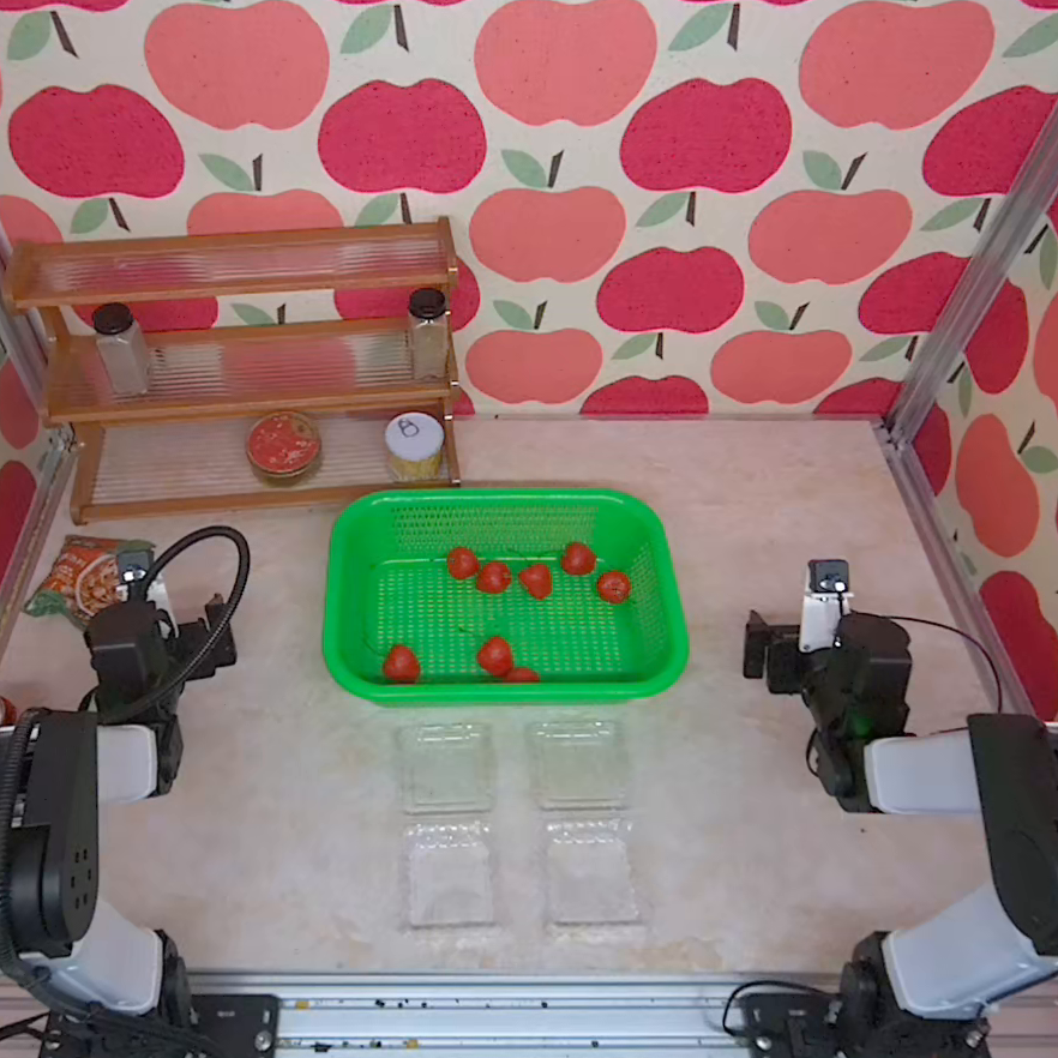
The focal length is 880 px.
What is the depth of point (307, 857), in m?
0.858
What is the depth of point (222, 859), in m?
0.860
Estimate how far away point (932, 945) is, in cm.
61.4
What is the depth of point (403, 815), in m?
0.871
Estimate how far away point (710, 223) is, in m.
1.055
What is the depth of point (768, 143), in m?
0.978
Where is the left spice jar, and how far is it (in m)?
(116, 328), 0.984 m
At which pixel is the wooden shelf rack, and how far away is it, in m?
(190, 372), 1.168 m
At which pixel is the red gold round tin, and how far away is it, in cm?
(283, 448), 113.8 cm
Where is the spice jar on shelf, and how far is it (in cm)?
(428, 320), 100.2 cm
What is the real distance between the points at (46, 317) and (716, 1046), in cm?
102.8
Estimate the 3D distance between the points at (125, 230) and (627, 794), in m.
0.852
